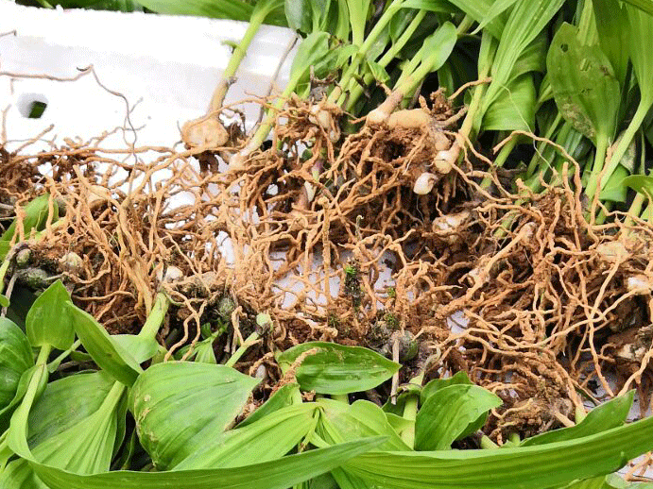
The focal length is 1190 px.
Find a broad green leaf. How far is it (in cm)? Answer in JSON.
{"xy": [194, 480], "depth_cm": 52.0}
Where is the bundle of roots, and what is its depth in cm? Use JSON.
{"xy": [386, 260], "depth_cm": 81.8}
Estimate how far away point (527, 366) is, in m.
0.73
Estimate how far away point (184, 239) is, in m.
0.79
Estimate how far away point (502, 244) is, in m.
0.79
